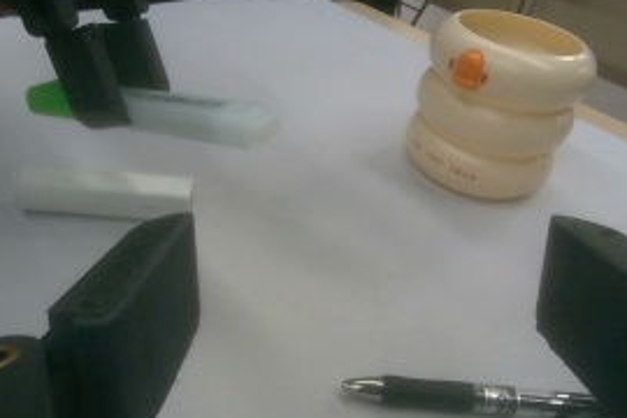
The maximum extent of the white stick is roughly 8.9 centimeters.
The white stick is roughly 2.5 centimeters across.
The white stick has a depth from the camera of 26.3 centimeters.
